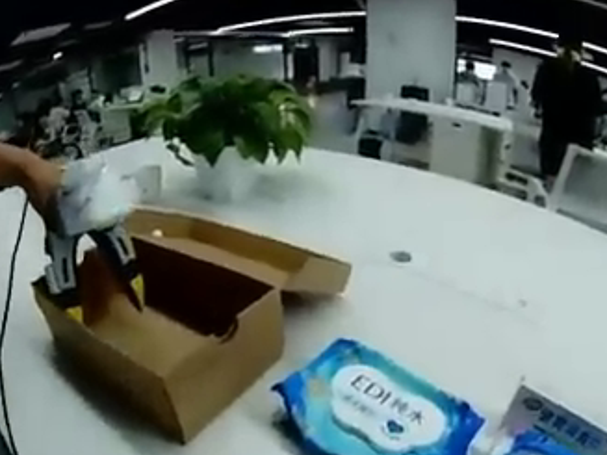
Estimate how far from the lens the spot at pixel <375, 127> is. Round it. Use a full sentence.
The distance between the lens and the spot at pixel <375, 127> is 475 cm.
Estimate how far from the lens the spot at pixel <401, 435> is. Round it. Use a full sentence.
The distance between the lens and the spot at pixel <401, 435> is 28 cm.
Estimate how far from the lens the spot at pixel <381, 348> is. Round it. Use a full sentence.
The distance between the lens and the spot at pixel <381, 348> is 43 cm.
Estimate how far from the lens the spot at pixel <474, 140> is. Round it. Use a full sentence.
The distance between the lens and the spot at pixel <474, 140> is 298 cm.
Estimate how far from the lens the spot at pixel <143, 82> is. Round it. Use a full sentence.
The distance between the lens and the spot at pixel <143, 82> is 574 cm.
Estimate how far from the lens the spot at pixel <4, 160> is. Round it. Use a full sentence.
The distance between the lens and the spot at pixel <4, 160> is 35 cm.
What's the distance to the spot at pixel <179, 338> from the camera position? Round it. Use a full sentence.
The distance between the lens and the spot at pixel <179, 338> is 44 cm.
